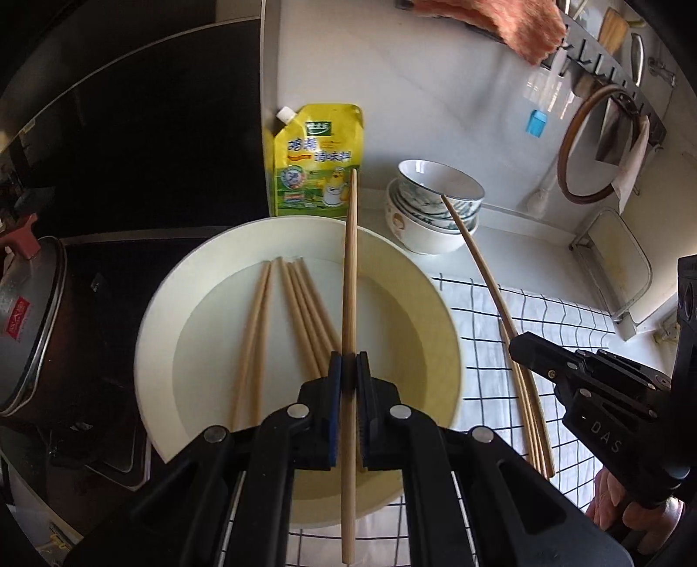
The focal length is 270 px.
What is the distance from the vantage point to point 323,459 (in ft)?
0.211

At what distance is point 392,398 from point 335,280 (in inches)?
8.85

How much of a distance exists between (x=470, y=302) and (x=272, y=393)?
26.8 cm

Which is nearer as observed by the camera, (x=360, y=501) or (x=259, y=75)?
(x=360, y=501)

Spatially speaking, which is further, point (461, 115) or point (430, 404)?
point (461, 115)

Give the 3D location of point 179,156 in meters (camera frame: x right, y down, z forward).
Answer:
(-0.212, -0.171, 0.254)

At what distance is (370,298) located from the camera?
299 mm

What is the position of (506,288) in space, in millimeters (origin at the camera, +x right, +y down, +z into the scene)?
(230, -7, 340)

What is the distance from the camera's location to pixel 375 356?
0.261 metres

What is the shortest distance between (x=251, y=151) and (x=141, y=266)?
0.771 ft

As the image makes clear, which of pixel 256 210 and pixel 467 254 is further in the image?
pixel 467 254

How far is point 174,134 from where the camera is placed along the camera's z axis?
22.9 centimetres

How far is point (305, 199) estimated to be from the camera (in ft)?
1.224

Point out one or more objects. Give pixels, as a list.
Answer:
- black stove (109, 271)
- rail (610, 65)

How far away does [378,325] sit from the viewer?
28.2 centimetres

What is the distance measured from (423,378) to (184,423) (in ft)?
0.785

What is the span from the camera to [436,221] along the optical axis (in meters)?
0.299

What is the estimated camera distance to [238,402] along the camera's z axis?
214 mm
